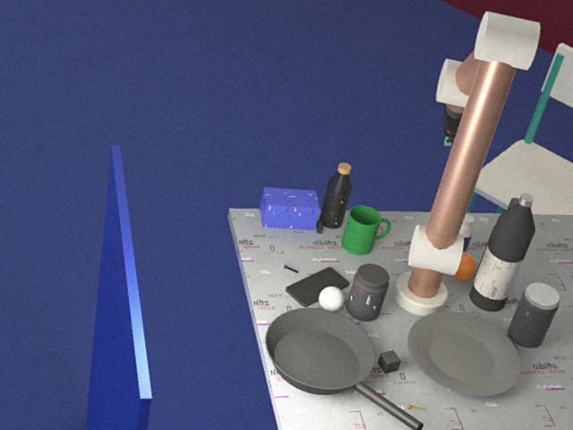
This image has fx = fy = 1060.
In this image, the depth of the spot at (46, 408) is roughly 3.04 m.
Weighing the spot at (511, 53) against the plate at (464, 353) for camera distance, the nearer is the spot at (511, 53).
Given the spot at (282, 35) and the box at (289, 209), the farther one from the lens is the spot at (282, 35).
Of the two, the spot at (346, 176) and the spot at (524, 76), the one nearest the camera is the spot at (346, 176).
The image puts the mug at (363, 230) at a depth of 2.54 m.
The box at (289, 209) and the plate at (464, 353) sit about 0.55 m from each other.
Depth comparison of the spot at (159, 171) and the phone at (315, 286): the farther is the spot at (159, 171).
